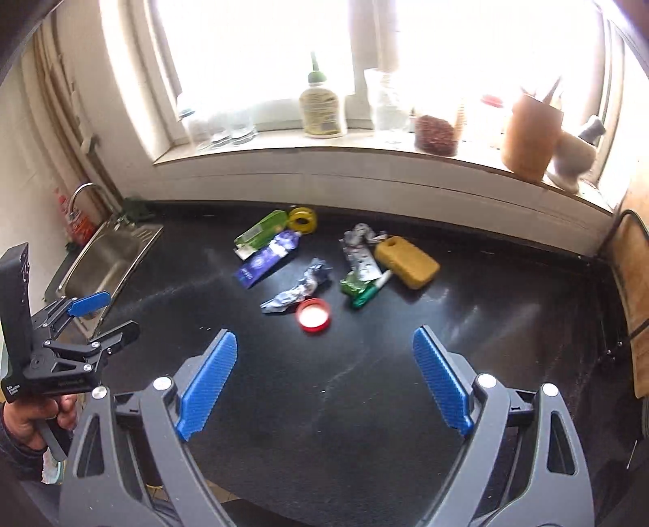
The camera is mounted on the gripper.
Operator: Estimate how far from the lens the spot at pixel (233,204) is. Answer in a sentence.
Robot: The spot at pixel (233,204) lies at roughly 54.7 cm from the camera.
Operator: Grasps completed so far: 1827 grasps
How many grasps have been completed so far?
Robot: 1827 grasps
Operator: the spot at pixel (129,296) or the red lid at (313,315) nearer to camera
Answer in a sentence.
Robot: In this photo, of the spot at pixel (129,296) and the red lid at (313,315), the one closer to the camera is the red lid at (313,315).
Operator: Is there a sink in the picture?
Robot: Yes, there is.
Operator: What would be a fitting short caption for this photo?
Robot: Gripper over a cluttered kitchen counter
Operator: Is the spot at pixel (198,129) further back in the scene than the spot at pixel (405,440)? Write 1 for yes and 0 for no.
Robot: 1
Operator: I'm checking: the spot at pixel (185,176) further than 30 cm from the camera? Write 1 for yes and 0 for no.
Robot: 1
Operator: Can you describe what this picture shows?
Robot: A gripper with blue pads reaches over a dark counter holding a small pile of colourful items, with a sink to the left and a bright windowsill lined with containers behind.
